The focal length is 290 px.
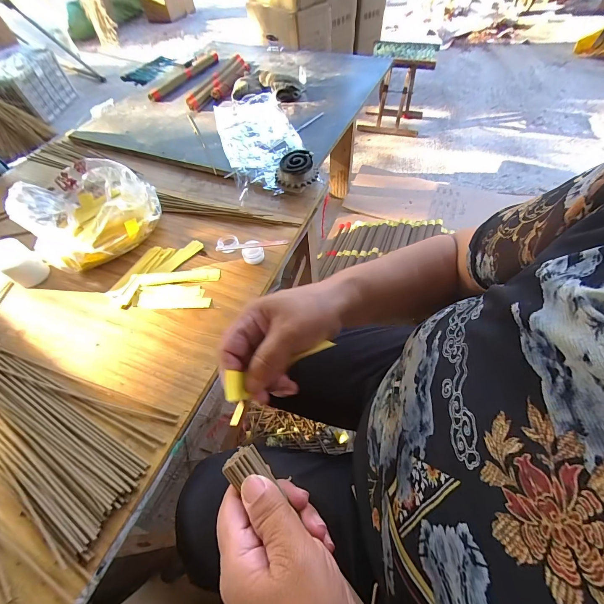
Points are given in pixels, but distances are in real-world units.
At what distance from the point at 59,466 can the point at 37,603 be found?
0.394 ft

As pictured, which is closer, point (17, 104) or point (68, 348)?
point (68, 348)

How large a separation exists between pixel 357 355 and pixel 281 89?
747mm

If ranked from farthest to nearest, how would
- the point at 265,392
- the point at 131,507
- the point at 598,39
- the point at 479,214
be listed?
1. the point at 598,39
2. the point at 479,214
3. the point at 131,507
4. the point at 265,392

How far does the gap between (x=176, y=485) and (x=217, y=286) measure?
543mm

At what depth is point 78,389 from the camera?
0.39 m

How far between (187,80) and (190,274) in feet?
2.62

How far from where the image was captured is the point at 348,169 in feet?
3.57

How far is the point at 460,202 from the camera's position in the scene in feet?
3.71

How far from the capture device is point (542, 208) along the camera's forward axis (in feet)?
0.70

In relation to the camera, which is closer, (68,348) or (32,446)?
(32,446)

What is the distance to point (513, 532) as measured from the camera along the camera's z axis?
13.1 centimetres

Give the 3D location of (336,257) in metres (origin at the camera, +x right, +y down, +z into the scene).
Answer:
(0.119, -0.154, 0.984)

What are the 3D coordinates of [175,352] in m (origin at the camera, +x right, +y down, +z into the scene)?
(-0.185, 0.074, 0.421)

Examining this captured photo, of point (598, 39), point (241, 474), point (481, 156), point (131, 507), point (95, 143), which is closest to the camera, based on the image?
point (241, 474)

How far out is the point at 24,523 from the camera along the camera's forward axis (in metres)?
0.32

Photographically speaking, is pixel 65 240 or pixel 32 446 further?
pixel 65 240

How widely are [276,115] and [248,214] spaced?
318 millimetres

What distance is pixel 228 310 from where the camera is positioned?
45.3 cm

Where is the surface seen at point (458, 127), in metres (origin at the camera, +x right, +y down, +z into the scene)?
(0.784, -0.872, 1.435)

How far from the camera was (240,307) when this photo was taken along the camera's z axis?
1.489ft

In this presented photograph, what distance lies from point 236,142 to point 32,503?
0.69 m

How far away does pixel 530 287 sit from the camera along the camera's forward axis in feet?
0.54
